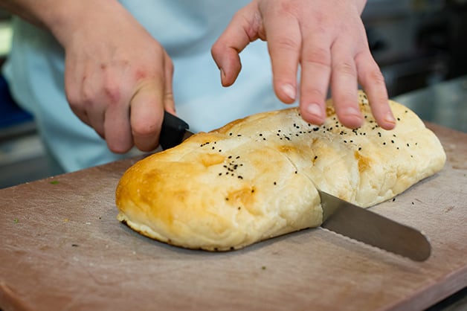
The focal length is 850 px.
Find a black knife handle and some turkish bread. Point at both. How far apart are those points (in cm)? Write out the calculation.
Black knife handle: at (172, 131), depth ≈ 79.2 cm
Turkish bread: at (272, 176), depth ≈ 68.7 cm
Offset in the image plane ≈ 9.8 cm
Depth offset = 79.2 - 68.7 = 10.5 cm
Total distance = sqrt(offset in the image plane^2 + depth offset^2) = sqrt(9.8^2 + 10.5^2) = 14.4 cm
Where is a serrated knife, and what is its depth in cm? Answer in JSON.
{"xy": [335, 210], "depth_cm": 68.6}
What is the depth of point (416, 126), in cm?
80.3
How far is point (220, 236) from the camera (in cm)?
65.4
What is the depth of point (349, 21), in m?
0.71
